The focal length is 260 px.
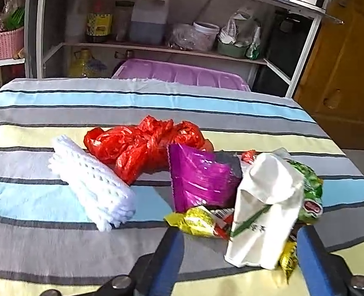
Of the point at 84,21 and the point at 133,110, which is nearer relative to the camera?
the point at 133,110

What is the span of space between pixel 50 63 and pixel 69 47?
199mm

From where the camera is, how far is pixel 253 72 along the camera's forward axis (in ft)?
4.366

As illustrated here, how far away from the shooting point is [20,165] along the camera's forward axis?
0.808ft

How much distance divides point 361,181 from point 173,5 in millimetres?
1134

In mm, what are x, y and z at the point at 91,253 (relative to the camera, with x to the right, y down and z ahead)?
(-74, 80, 184)

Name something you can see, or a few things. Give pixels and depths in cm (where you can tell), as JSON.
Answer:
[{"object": "purple foil pouch", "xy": [203, 179], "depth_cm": 20.3}, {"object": "white paper carton", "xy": [264, 207], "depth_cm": 17.5}, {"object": "crumpled red plastic bag", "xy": [141, 144], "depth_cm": 24.7}, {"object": "whole white foam net", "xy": [90, 184]}]

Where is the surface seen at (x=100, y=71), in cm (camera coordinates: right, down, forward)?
(-40.0, -36.1, 115.9)

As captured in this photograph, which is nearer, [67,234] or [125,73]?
[67,234]

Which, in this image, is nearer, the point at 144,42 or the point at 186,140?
the point at 186,140

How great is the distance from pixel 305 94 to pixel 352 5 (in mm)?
512

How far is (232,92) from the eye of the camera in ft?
1.552

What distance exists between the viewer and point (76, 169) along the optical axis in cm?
22.0

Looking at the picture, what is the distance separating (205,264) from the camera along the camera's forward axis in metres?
0.191

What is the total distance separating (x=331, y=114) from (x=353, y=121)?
8.37 inches

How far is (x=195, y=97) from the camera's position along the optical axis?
43.1 centimetres

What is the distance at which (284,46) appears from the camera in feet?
3.653

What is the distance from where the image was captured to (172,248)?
4.09 inches
